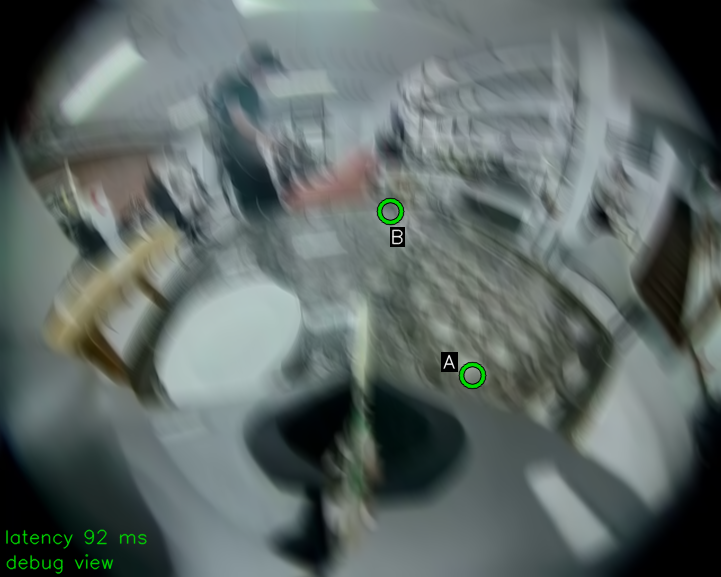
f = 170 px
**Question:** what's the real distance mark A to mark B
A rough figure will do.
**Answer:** 16 in.

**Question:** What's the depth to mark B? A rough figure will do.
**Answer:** 17 in.

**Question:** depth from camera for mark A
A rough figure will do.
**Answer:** 5 in.

